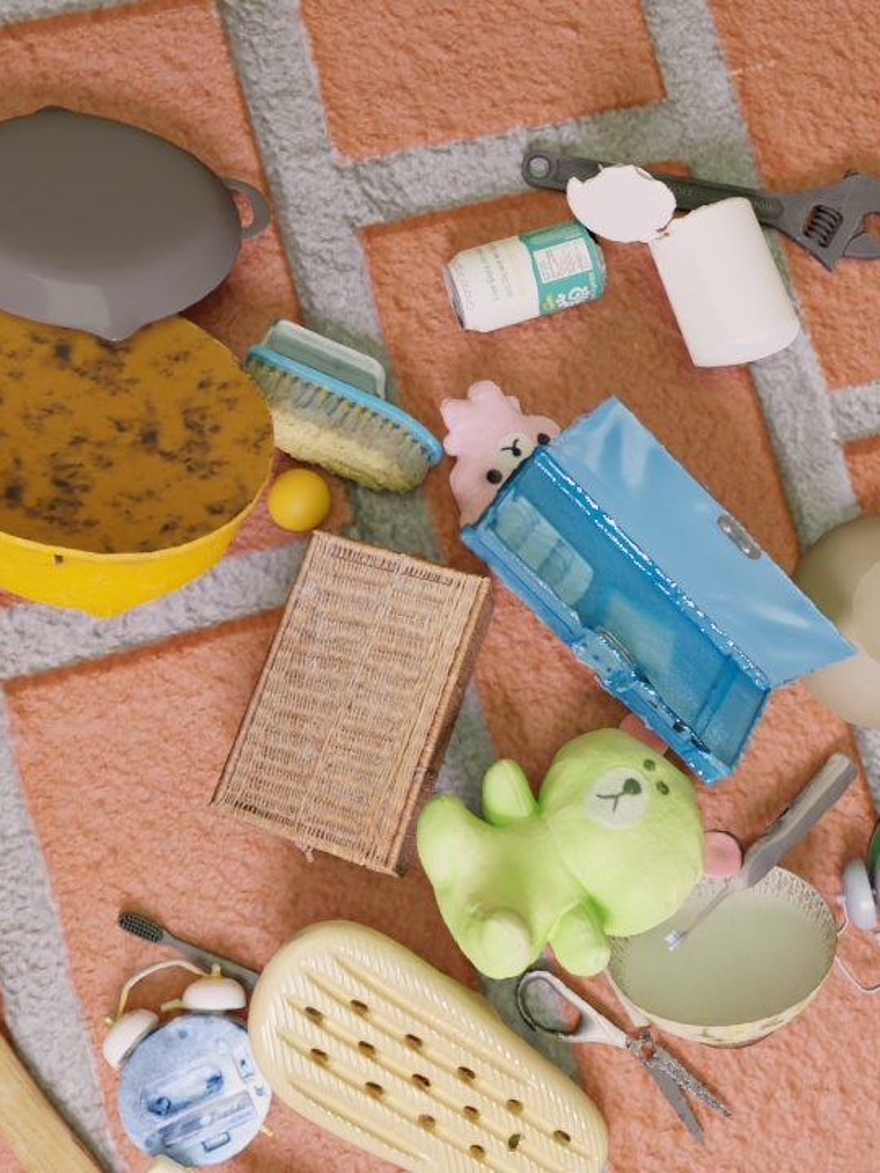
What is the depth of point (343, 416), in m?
0.946
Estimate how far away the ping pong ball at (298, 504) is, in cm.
96.5
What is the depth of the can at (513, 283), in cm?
100.1
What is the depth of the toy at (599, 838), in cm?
92.5
